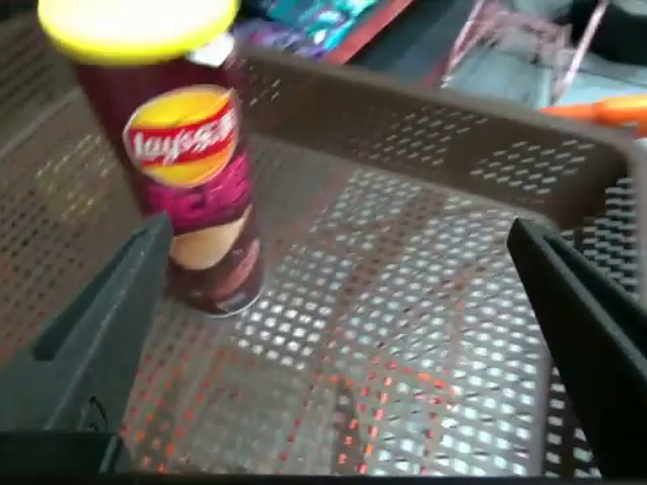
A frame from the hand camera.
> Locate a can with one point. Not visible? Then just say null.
<186, 175>
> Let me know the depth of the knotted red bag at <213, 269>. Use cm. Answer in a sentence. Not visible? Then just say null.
null
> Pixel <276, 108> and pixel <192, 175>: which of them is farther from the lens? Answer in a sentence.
The farther one is pixel <276, 108>.
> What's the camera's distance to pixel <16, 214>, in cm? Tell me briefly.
Roughly 36.5cm.
